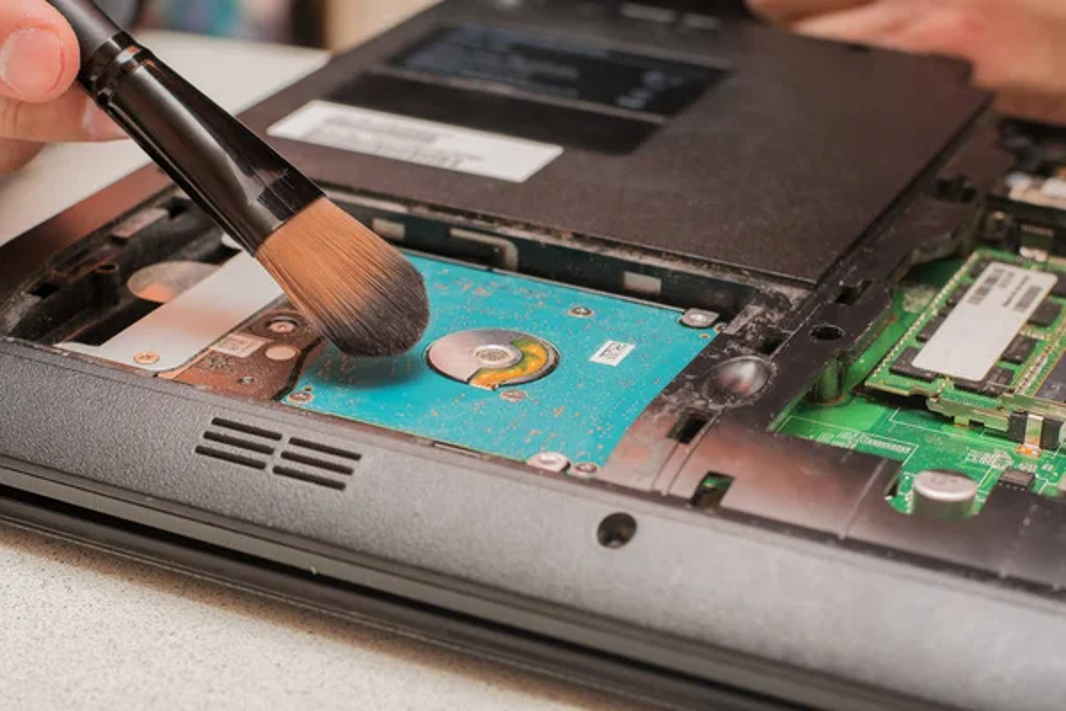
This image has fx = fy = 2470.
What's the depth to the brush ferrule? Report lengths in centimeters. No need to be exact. ~55 centimeters.
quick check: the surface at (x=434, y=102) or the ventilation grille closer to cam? The ventilation grille.
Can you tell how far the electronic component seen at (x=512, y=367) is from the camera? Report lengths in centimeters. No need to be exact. ~54 centimeters.
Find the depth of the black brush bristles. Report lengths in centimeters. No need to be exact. ~54 centimeters.
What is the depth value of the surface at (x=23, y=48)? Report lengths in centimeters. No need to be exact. ~55 centimeters.
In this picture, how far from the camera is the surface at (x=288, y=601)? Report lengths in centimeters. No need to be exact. ~51 centimeters.
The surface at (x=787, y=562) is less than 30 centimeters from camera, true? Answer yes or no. No.
